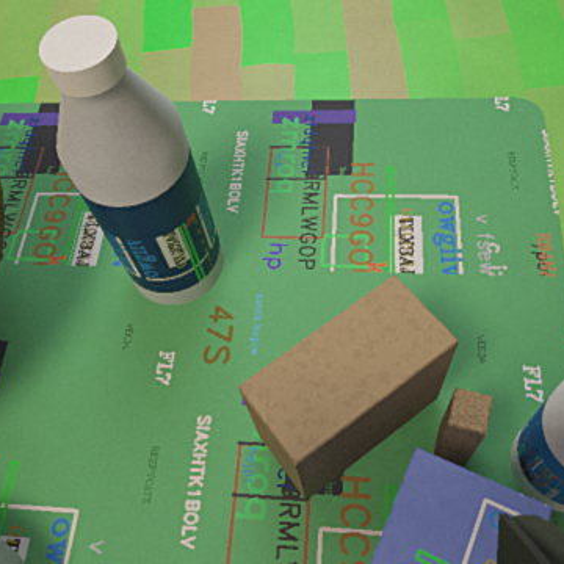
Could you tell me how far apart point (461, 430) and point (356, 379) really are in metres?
About 0.050 meters
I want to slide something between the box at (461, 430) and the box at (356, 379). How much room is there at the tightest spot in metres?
About 0.011 meters
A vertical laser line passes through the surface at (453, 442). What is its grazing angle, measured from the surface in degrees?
About 0°
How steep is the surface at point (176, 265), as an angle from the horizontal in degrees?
About 90°
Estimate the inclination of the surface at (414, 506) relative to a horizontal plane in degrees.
About 0°
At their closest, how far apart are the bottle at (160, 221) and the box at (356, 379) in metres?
About 0.087 meters
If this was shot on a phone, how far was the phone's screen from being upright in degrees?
About 61°
